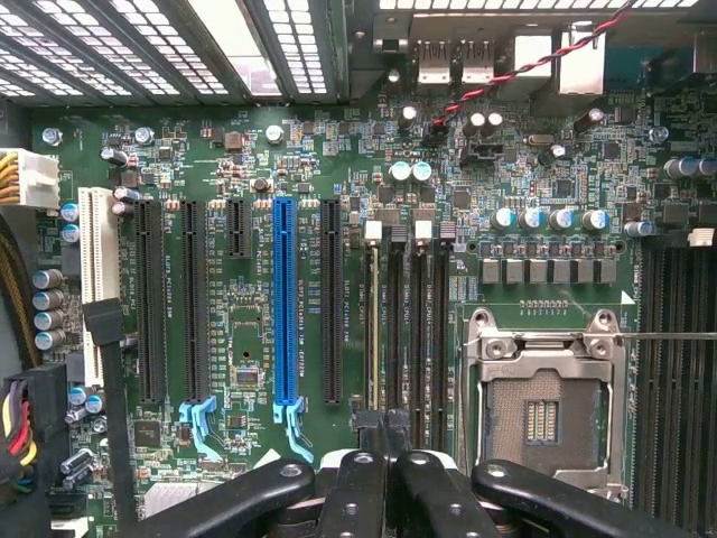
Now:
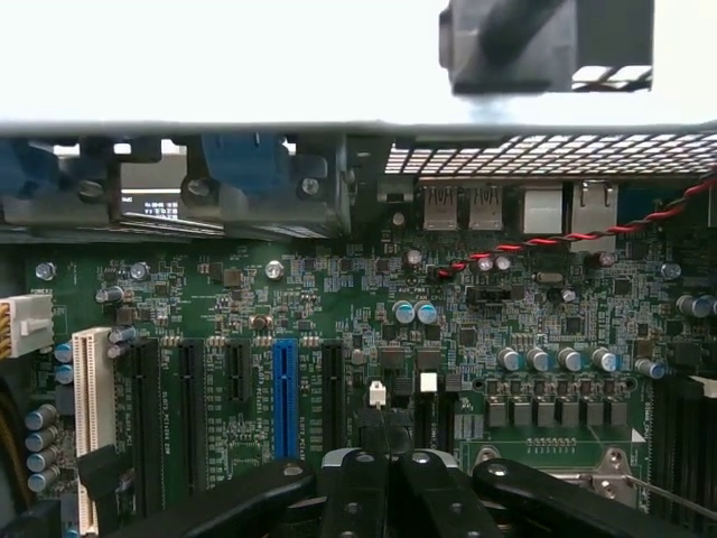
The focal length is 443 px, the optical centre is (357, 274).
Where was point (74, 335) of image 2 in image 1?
[80, 190]
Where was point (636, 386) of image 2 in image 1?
[626, 248]
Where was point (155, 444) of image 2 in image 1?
[158, 306]
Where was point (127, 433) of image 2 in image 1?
[130, 297]
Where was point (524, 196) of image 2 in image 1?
[515, 41]
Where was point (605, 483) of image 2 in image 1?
[595, 340]
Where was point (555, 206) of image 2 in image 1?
[544, 51]
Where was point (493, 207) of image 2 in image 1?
[485, 62]
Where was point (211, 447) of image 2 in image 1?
[212, 310]
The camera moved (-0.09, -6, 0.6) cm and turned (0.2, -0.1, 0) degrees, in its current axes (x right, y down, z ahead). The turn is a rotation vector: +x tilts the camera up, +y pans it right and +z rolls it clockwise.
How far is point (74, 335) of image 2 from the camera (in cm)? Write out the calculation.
Match in image 1: (80, 190)
Lens distortion: small
Without the rotation = (80, 190) rotated by (-0.2, 0.1, 0) degrees = (81, 192)
Shift in y = 192 - 335 = -143 px
Pixels from centre = 192 - 274 = -82 px
Depth = (focal length * move down - pixels from centre * move ahead) / shift = (443 * (-6) - (-82) * 0.6) / (-143) = (-2658 - (-49.2)) / (-143) = -2608.8 / (-143) = 18.2 cm
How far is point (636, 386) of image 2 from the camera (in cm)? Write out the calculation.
Match in image 1: (626, 248)
Lens distortion: small
Without the rotation = (626, 248) rotated by (-0.2, 0.1, 0) degrees = (627, 250)
Shift in y = 250 - 386 = -136 px
Pixels from centre = 250 - 274 = -24 px
Depth = (focal length * move down - pixels from centre * move ahead) / shift = (443 * (-6) - (-24) * 0.6) / (-136) = (-2658 - (-14.4)) / (-136) = -2643.6 / (-136) = 19.4 cm
